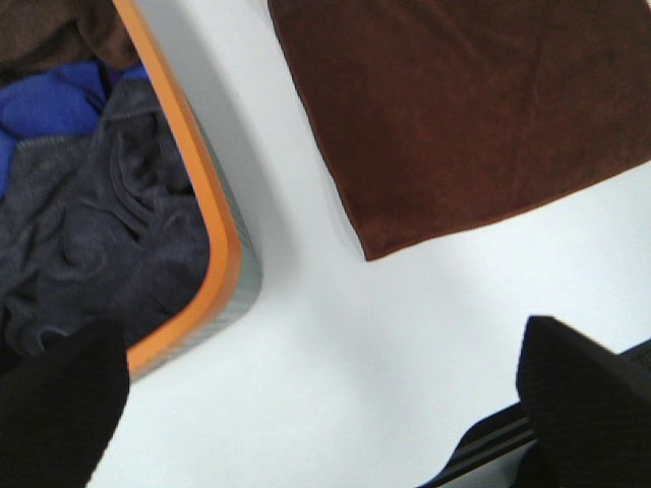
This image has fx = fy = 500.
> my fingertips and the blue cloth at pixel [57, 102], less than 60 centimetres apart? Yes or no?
Yes
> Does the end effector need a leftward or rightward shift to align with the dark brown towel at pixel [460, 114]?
Right
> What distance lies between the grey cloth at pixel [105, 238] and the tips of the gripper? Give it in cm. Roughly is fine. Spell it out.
Twenty-seven centimetres
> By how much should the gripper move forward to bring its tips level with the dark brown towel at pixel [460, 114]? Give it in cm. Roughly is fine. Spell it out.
Thirty-seven centimetres
